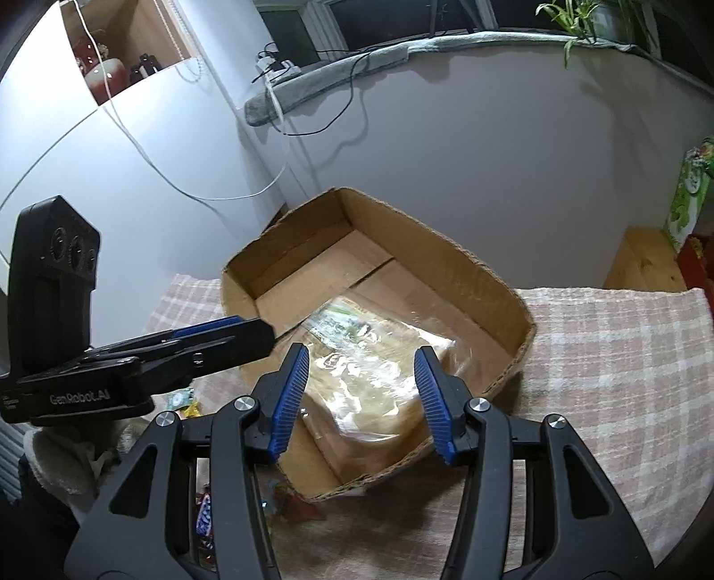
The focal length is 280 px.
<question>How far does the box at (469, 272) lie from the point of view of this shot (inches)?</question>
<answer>Maybe 7.2 inches.</answer>
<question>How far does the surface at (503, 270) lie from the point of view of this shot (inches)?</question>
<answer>Maybe 28.0 inches.</answer>
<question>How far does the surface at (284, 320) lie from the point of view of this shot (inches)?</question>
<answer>Maybe 10.9 inches.</answer>
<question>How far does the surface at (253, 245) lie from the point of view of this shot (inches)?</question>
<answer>Maybe 11.5 inches.</answer>
